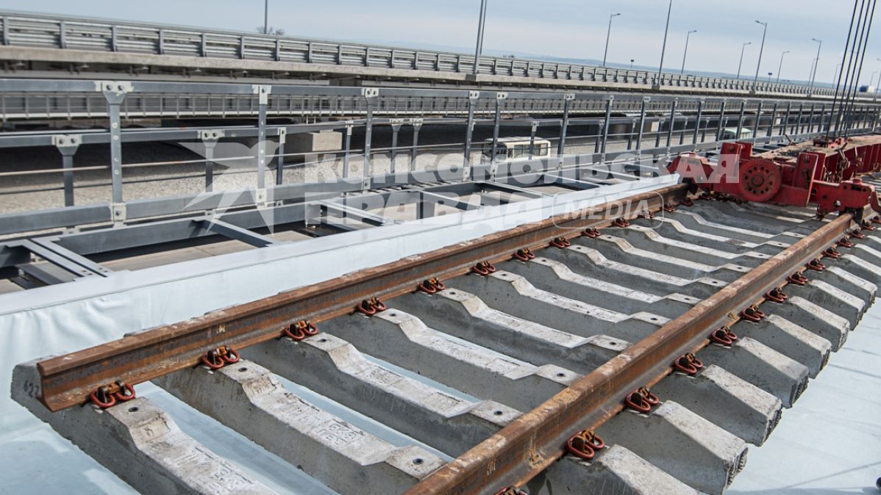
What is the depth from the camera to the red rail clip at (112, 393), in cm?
299.0
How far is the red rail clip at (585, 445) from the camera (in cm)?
286.5
